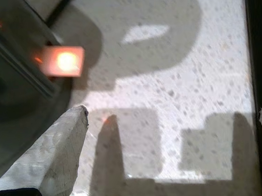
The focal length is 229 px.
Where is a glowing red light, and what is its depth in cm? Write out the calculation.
Position in the image: (64, 61)
Edge pixels: (41, 60), (83, 61)
Apparent span = √((83 − 41)² + (61 − 60)²) = 42 px
Actual span ≈ 2.3 cm
Depth = focal length × actual span / apparent span = 229 × 2.3 / 42 = 12.5 cm
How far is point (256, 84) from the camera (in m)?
0.154
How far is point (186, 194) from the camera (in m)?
0.130
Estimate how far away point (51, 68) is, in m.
0.122
